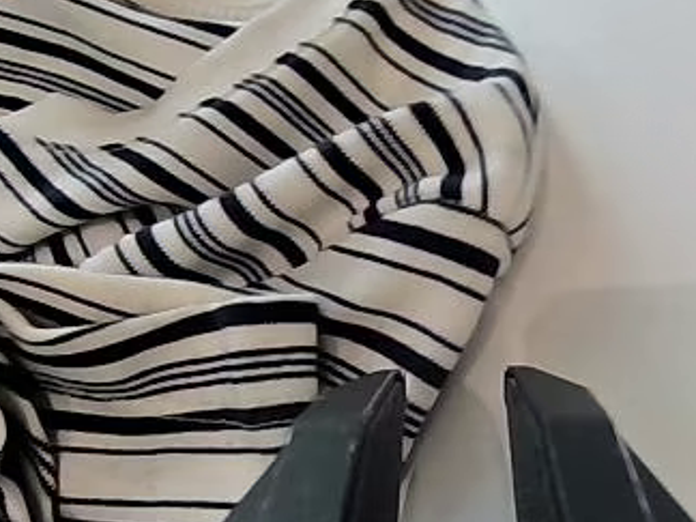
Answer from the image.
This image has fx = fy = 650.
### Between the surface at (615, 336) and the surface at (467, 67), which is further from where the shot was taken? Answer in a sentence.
Given the surface at (467, 67) and the surface at (615, 336), the farther one from the lens is the surface at (467, 67).

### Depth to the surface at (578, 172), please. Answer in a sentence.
The z-distance from the camera to the surface at (578, 172) is 12.7 cm.

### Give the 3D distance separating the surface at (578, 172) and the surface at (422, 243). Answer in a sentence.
The distance separating the surface at (578, 172) and the surface at (422, 243) is roughly 3.5 cm.

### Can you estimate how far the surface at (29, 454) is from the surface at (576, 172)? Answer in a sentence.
Measured point to point, the surface at (576, 172) and the surface at (29, 454) are 12.1 cm apart.

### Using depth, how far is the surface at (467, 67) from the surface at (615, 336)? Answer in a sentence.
The surface at (467, 67) and the surface at (615, 336) sit about 6.7 cm from each other.

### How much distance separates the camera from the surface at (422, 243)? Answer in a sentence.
The z-distance from the camera to the surface at (422, 243) is 12.3 cm.

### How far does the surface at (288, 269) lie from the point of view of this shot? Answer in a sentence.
The surface at (288, 269) appears at a camera distance of 13.4 cm.

